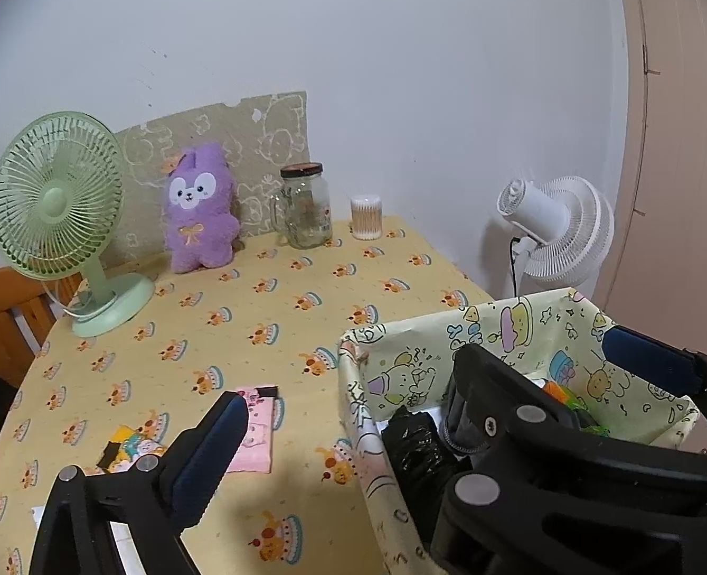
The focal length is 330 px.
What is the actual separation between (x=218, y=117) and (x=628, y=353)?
25.90 inches

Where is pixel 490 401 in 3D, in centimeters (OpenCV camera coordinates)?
(3.6, 3.0, 7.6)

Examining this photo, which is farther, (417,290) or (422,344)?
(417,290)

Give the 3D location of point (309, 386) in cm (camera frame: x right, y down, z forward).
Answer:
(-4.1, 9.1, 29.0)

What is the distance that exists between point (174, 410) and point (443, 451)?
24.7cm

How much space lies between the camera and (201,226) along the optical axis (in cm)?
49.6

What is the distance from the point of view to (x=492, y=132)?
0.676 metres

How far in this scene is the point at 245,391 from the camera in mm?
282

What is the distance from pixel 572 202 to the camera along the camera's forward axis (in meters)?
0.608

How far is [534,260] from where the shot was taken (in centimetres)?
67.3

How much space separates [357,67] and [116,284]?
0.596m

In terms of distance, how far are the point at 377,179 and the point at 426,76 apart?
25.9 centimetres

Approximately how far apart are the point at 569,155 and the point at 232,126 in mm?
902

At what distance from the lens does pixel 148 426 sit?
0.246 metres

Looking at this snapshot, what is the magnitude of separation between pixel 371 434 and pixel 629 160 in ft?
3.997

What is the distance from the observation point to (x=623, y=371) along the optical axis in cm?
16.4

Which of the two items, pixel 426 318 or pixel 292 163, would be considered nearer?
pixel 426 318

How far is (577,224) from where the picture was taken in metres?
0.579

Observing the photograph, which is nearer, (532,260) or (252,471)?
(252,471)

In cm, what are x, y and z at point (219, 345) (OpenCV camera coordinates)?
(-15.5, 6.5, 34.8)

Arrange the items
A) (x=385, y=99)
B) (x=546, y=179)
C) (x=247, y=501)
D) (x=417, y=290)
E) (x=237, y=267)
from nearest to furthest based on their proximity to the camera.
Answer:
(x=247, y=501) < (x=417, y=290) < (x=237, y=267) < (x=385, y=99) < (x=546, y=179)

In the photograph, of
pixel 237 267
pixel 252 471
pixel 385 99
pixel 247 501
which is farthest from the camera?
pixel 385 99

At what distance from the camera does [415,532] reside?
0.093 m
